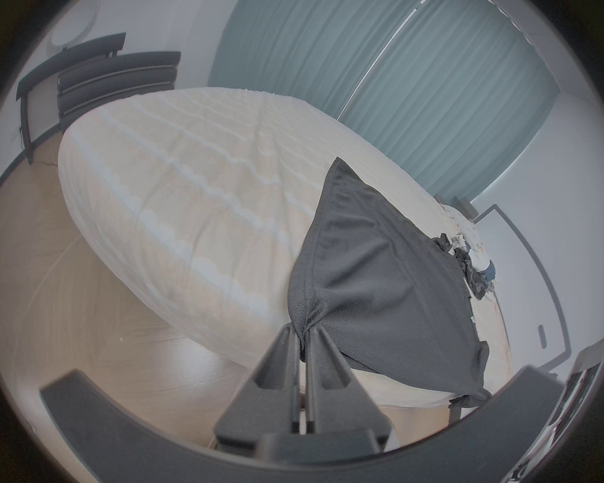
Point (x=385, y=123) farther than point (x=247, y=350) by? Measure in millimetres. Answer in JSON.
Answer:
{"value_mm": 1058}
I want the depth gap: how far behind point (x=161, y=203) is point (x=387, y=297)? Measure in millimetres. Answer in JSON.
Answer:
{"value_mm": 55}
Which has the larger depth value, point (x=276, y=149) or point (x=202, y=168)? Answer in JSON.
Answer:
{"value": "point (x=276, y=149)"}
